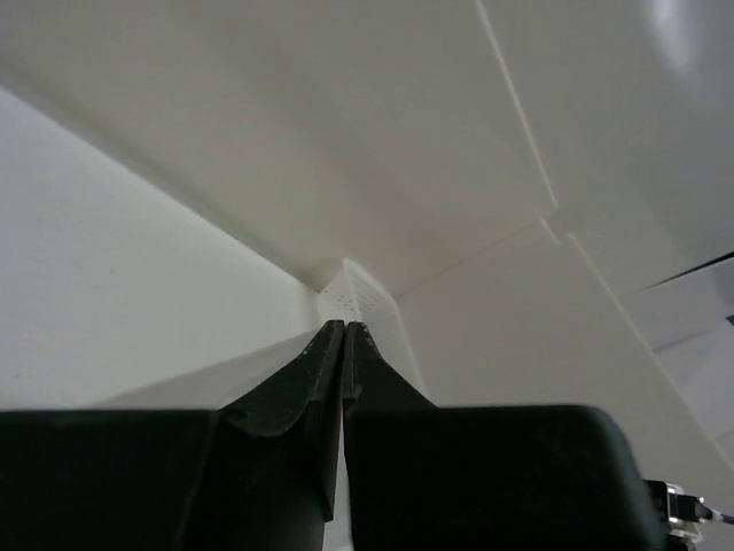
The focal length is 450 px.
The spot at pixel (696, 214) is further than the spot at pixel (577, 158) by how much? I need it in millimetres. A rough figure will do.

260

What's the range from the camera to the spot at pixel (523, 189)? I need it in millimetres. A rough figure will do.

929

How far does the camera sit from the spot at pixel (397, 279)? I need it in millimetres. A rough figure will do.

1094

